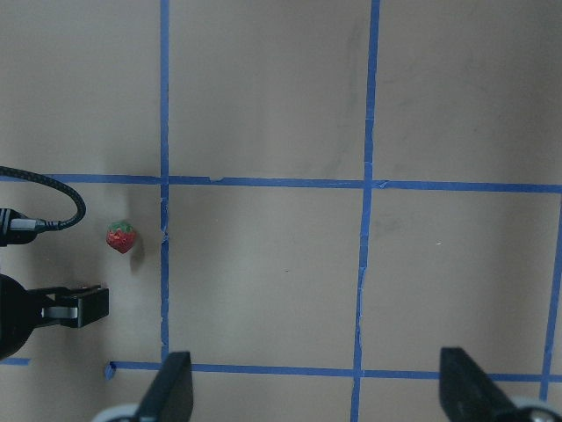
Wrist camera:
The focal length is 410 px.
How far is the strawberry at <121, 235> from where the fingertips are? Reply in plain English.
Estimated at 36.7 centimeters.
